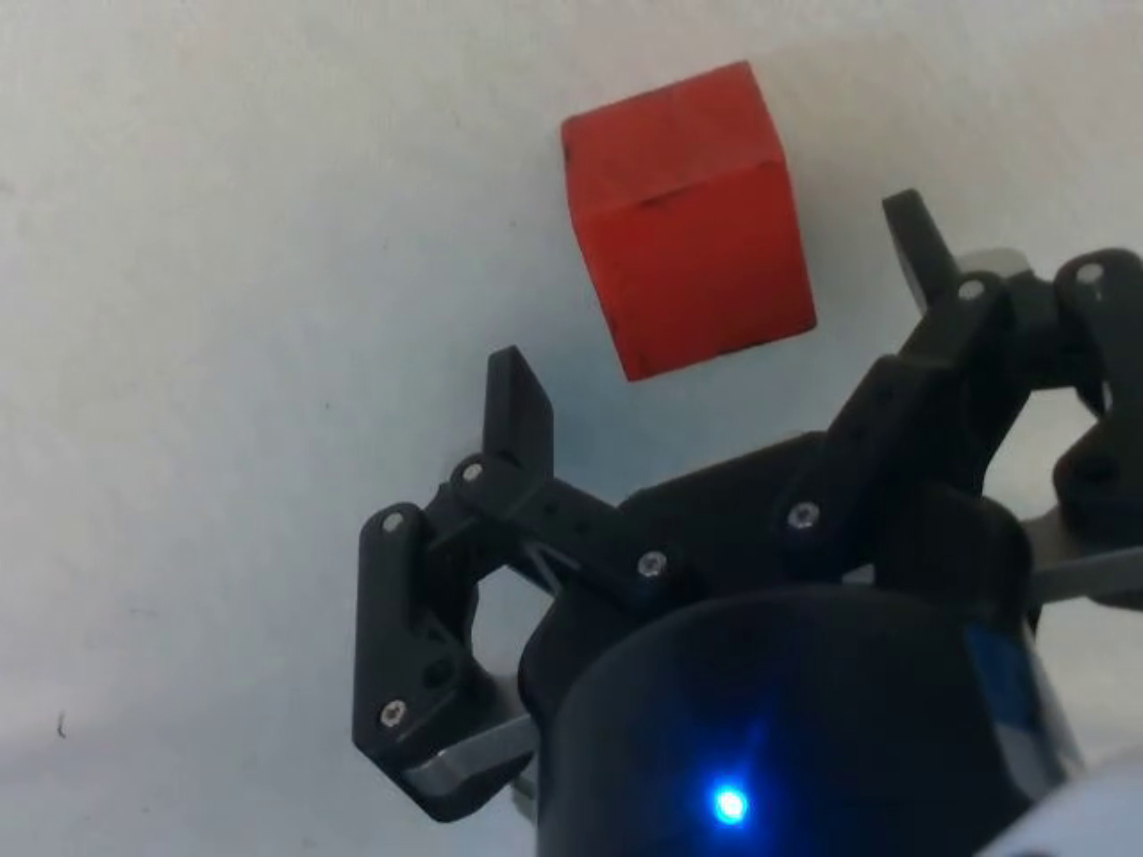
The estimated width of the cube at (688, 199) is 48mm.
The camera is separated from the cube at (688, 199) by 240mm.
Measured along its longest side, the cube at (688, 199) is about 68mm.
